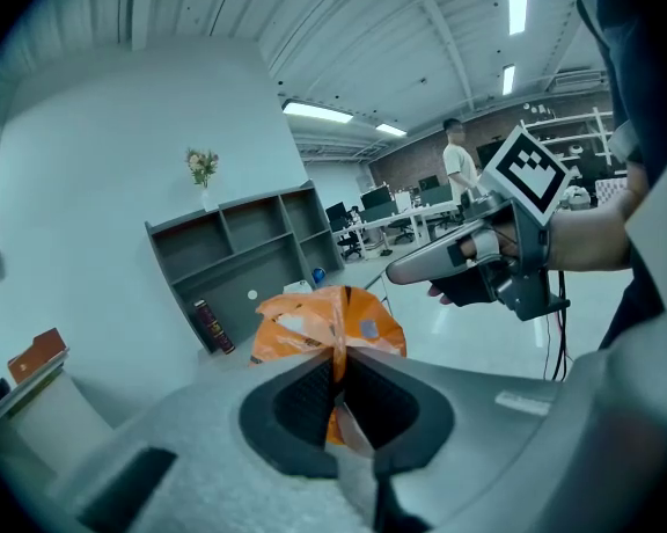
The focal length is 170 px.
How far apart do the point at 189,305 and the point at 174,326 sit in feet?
0.41

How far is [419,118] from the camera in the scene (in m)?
3.07

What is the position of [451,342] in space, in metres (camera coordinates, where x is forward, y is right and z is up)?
(1.037, 0.822, -0.532)

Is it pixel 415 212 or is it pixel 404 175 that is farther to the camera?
pixel 404 175

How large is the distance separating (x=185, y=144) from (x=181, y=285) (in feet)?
2.39

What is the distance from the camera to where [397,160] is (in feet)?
14.21

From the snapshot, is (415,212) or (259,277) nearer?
(259,277)

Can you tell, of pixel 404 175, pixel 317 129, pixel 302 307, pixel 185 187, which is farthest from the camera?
pixel 404 175

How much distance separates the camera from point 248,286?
85.8cm

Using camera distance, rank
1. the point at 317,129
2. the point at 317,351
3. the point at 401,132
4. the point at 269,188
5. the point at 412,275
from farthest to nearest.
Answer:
the point at 401,132, the point at 317,129, the point at 269,188, the point at 412,275, the point at 317,351

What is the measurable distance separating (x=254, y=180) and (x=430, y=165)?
4.72m

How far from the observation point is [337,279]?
97.6 cm

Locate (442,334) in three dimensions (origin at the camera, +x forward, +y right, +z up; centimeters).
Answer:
(113.1, 81.1, -50.4)

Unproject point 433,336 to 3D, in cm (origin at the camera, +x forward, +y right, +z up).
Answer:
(114.7, 74.3, -52.1)

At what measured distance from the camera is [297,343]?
110 millimetres

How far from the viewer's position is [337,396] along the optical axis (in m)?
0.10

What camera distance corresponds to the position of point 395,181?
4.62 m

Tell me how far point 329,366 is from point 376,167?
5.77 m

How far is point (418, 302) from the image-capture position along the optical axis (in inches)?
61.99

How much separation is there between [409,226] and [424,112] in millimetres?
2611

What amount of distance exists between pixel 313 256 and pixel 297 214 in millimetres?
282

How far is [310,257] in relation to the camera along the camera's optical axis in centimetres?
109.8

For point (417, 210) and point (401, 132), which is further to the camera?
point (401, 132)
